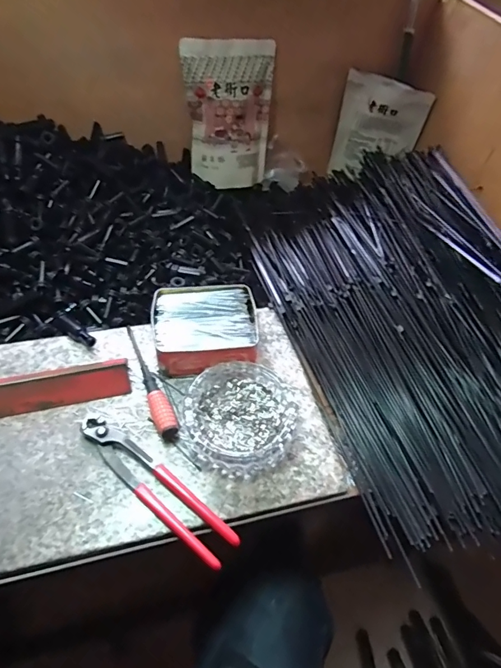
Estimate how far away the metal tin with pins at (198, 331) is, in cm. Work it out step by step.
Edge pixels: (152, 330), (258, 330)
Actual size across the view ≈ 13.0 cm
Size in pixels = 258 - 152 = 106 px
Focal length ≈ 430 px
Depth = focal length × actual size / size in pixels = 430 × 13.0 / 106 = 52.7 cm
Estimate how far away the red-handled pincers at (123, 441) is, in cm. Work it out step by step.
Edge pixels: (95, 415), (234, 546)
Actual size across the view ≈ 18.8 cm
Size in pixels = √((234 - 95)² + (546 - 415)²) = 191 px
Depth = focal length × actual size / size in pixels = 430 × 18.8 / 191 = 42.3 cm
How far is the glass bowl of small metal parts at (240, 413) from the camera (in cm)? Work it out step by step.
Edge pixels: (244, 362), (245, 479)
Actual size across the view ≈ 13.1 cm
Size in pixels = √((245 - 244)² + (479 - 362)²) = 117 px
Depth = focal length × actual size / size in pixels = 430 × 13.1 / 117 = 48.1 cm
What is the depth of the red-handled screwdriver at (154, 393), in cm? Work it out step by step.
Edge pixels: (126, 330), (175, 438)
Actual size across the view ≈ 13.7 cm
Size in pixels = √((175 - 126)² + (438 - 330)²) = 119 px
Depth = focal length × actual size / size in pixels = 430 × 13.7 / 119 = 49.5 cm
